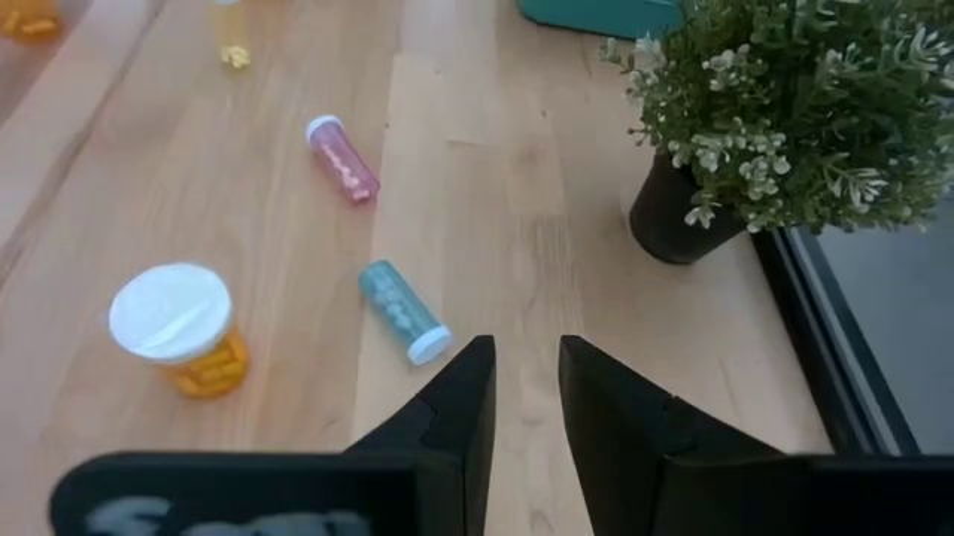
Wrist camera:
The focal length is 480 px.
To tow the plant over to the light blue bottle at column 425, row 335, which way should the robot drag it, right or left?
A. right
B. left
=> B
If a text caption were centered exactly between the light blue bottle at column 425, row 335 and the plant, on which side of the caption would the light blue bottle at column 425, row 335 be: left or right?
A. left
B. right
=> A
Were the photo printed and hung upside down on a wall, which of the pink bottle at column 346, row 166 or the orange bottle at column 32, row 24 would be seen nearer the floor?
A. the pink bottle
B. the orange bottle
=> B
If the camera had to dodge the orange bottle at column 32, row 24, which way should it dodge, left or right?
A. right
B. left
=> A
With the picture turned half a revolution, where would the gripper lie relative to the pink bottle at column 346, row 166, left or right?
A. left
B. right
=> A
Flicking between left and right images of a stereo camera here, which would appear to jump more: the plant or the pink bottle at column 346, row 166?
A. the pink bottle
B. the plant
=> B
